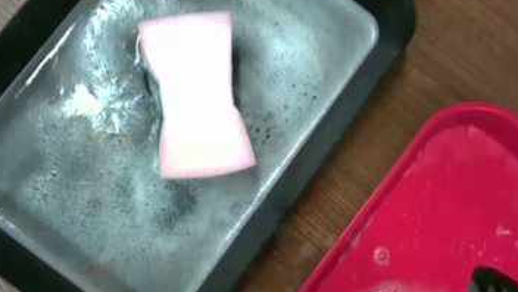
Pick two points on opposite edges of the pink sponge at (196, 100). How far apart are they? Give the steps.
True size ≈ 9.3 cm
Edge pixels: (182, 15), (209, 175)
Size in the image = sqrt((209 - 182)^2 + (175 - 15)^2) = 162 px
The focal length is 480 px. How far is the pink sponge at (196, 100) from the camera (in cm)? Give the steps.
Depth = focal length * true size / size in the image = 480 * 9.3 / 162 = 27.6 cm
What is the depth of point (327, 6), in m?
0.317
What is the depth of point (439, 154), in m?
0.315
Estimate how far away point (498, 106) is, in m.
0.308
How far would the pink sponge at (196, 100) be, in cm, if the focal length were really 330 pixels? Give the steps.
Depth = focal length * true size / size in the image = 330 * 9.3 / 162 = 18.9 cm
